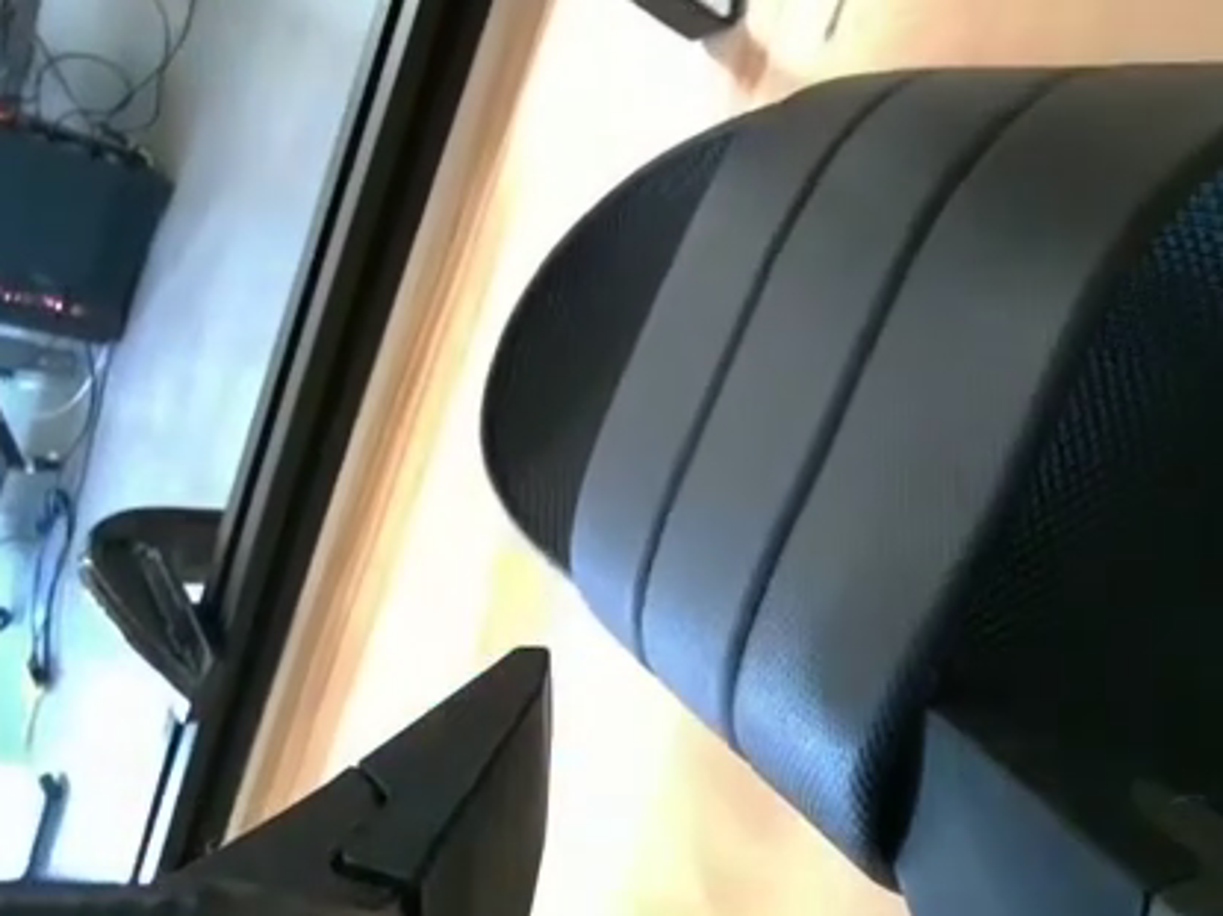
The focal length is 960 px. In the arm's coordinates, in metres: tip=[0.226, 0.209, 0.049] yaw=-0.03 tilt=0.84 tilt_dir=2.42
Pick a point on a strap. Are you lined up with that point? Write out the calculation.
Strap: at (873, 437)
Going straight down, the gripper lands at: (729, 698)
Offset right in the picture ≈ 0.021 m
Offset up in the picture ≈ 0.027 m
Picture right, in the arm's axes = (cos(yaw), sin(yaw)) = (cos(-0.03), sin(-0.03)) = (1.000, -0.030)
Picture up, in the arm's axes = (-sin(yaw), cos(yaw)) = (0.030, 1.000)
Move = offset right × picture right + offset up × picture up = 0.021 × (1.000, -0.030) + 0.027 × (0.030, 1.000) = (0.022, 0.026) m
New position = tip + move = (0.226, 0.209) + (0.022, 0.026) = (0.248, 0.235) m
Distance to move = √(0.022² + 0.026²) = 0.034 m
Lined up (within 0.02 m)? 0.034 ≥ 0.02, so no
